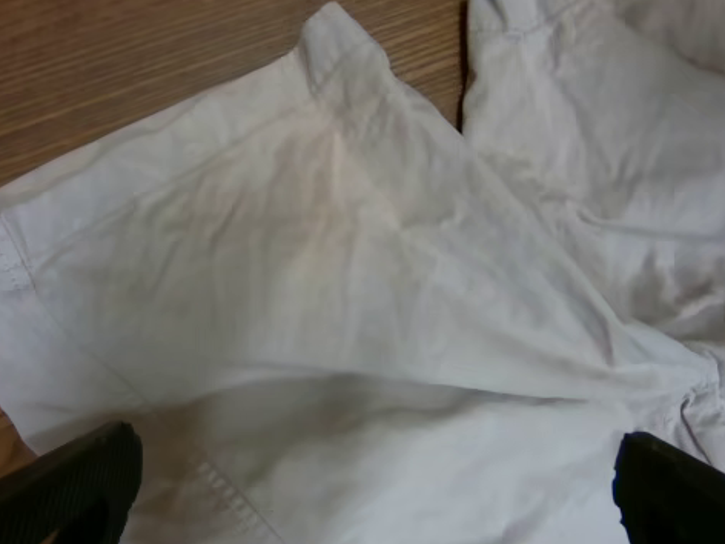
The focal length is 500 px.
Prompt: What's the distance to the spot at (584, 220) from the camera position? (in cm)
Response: ~30.8 centimeters

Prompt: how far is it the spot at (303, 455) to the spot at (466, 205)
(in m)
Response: ~0.170 meters

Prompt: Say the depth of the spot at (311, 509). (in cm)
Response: ~27.5 centimeters

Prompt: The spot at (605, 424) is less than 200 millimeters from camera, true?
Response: no

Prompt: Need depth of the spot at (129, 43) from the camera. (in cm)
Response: ~25.9 centimeters

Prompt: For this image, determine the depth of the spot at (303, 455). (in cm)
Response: ~27.4 centimeters

